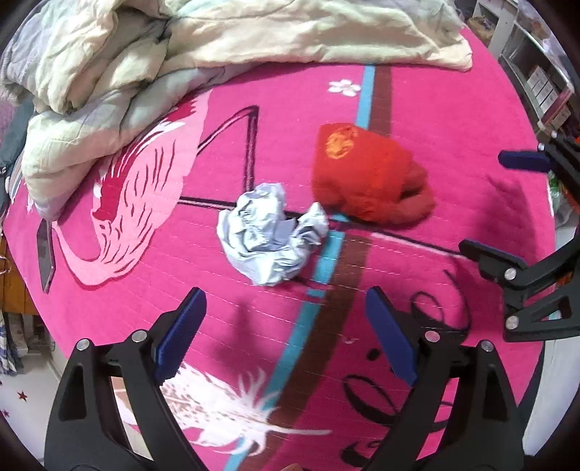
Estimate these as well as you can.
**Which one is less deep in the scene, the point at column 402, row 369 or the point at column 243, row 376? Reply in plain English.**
The closer one is the point at column 402, row 369.

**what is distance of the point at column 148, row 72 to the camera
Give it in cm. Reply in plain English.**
Looks like 17.0 centimeters.

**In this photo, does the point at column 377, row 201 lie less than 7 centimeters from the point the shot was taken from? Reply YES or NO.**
NO.

